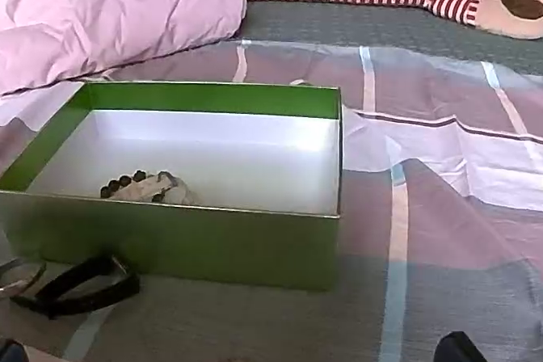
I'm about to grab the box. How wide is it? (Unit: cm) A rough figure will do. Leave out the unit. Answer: 30
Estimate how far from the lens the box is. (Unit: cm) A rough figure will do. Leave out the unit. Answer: 52
